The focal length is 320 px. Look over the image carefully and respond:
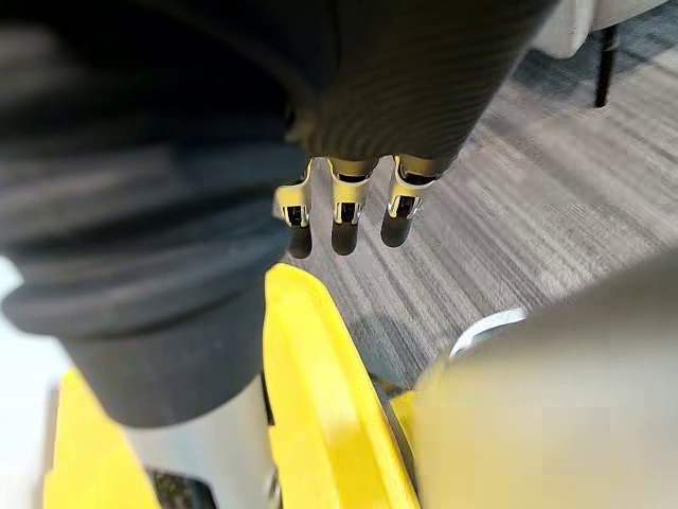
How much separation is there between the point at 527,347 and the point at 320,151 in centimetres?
13.8

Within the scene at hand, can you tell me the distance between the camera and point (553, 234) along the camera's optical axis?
21.47 inches

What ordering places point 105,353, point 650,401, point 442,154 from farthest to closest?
point 650,401 > point 442,154 > point 105,353

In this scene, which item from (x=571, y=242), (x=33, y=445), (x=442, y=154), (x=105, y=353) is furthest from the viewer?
(x=571, y=242)

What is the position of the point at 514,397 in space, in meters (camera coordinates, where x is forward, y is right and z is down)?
(0.151, 0.087, 0.061)

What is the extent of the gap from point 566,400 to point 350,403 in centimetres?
11.5

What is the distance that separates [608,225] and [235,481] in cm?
65.5

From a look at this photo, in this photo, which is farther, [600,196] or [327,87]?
[600,196]

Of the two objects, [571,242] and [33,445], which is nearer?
[33,445]

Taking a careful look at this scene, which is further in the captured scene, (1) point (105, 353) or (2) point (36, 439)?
(2) point (36, 439)

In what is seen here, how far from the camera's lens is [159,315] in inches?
2.00

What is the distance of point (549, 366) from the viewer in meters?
0.145

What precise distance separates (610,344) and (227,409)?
15.4cm

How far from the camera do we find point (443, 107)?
0.073 m

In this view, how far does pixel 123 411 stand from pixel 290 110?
62mm

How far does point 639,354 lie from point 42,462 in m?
0.503

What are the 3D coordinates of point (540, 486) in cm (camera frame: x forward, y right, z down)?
(13.6, 9.1, 9.3)

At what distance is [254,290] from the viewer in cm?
6.2

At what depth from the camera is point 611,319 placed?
136mm

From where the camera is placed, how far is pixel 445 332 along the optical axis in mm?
575

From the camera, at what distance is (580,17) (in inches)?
18.15

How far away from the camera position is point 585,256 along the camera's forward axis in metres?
0.512

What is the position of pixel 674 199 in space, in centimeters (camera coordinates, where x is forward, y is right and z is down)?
(47.9, 52.9, -10.4)
